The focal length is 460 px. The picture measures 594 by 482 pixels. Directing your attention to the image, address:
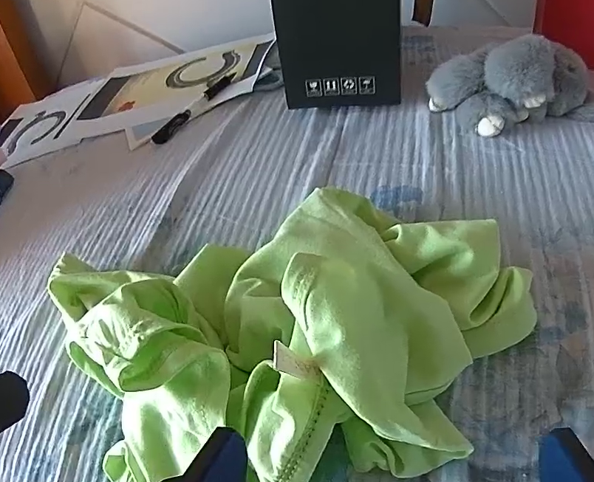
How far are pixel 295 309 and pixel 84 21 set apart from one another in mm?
900

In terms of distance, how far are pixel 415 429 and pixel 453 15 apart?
724mm

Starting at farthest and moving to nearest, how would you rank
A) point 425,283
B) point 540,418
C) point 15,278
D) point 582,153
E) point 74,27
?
point 74,27
point 15,278
point 582,153
point 425,283
point 540,418

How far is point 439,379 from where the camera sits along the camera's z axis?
208mm

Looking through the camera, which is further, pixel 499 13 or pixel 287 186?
pixel 499 13

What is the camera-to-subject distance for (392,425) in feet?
0.55

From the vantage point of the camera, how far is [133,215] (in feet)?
1.36

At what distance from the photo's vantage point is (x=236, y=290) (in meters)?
0.27

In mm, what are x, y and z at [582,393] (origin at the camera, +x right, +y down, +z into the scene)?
(160, 84, 210)

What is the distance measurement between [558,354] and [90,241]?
1.314 ft

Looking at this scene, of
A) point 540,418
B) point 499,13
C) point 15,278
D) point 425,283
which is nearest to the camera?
point 540,418

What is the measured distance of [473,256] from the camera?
0.799 ft

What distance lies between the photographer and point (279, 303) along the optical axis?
0.775 feet

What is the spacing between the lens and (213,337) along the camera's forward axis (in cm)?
25.5

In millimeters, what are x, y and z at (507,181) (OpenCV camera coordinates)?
(165, -52, 337)

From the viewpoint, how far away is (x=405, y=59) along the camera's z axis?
1.678 feet

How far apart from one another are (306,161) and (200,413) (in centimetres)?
25.6

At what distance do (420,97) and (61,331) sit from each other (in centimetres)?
40.1

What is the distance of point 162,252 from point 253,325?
16.3cm

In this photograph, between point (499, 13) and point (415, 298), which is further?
point (499, 13)

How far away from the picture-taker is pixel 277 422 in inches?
7.40

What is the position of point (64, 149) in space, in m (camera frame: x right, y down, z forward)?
(-0.325, -0.135, 0.567)

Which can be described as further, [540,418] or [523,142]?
[523,142]
